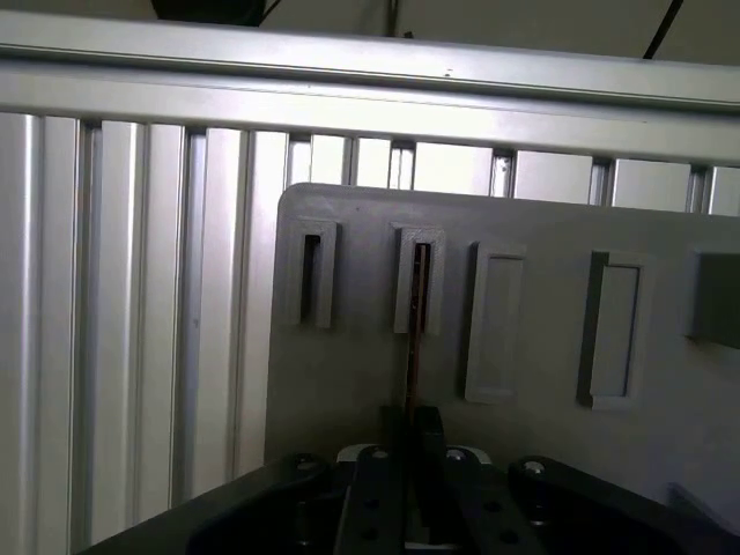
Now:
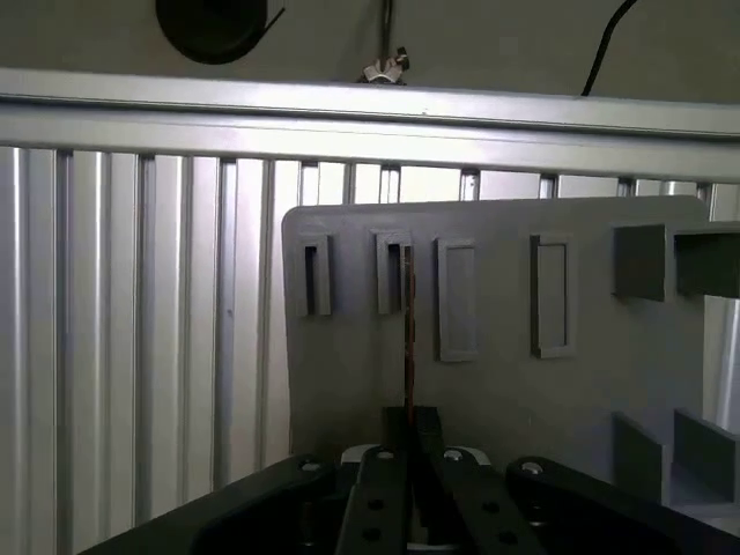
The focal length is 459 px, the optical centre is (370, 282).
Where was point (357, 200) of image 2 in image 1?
[363, 184]
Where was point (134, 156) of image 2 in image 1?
[75, 122]
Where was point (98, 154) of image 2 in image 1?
[28, 117]
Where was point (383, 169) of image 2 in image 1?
[393, 146]
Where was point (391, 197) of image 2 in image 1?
[403, 181]
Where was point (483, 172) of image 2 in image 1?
[521, 154]
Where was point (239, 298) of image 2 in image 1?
[207, 307]
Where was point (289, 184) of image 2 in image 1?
[274, 162]
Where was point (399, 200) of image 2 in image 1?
[417, 187]
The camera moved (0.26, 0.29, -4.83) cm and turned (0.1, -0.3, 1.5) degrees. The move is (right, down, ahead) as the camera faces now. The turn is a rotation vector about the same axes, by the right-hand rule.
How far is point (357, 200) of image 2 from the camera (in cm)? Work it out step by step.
In image 1: (363, 184)
Lens distortion: small
Corrected for the turn = (363, 184) rotated by (-0.1, 0.3, -1.5) degrees = (363, 185)
Shift in y = 185 − 200 = -15 px
Pixels from centre = 185 − 282 = -97 px
Depth = (focal length × move down − pixels from centre × move ahead) / shift = (459 × 0.29 − (-97) × (-4.83)) / (-15) = (133.11 − 468.51) / (-15) = -335.4 / (-15) = 22.4 cm
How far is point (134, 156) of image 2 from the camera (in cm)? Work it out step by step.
In image 1: (75, 122)
Lens distortion: small
Corrected for the turn = (75, 122) rotated by (-0.1, 0.3, -1.5) degrees = (75, 131)
Shift in x = 75 − 134 = -59 px
Pixels from centre = 75 − 370 = -295 px
Depth = (focal length × move right − pixels from centre × move ahead) / shift = (459 × 0.26 − (-295) × (-4.83)) / (-59) = (119.34 − 1424.85) / (-59) = -1305.51 / (-59) = 22.1 cm
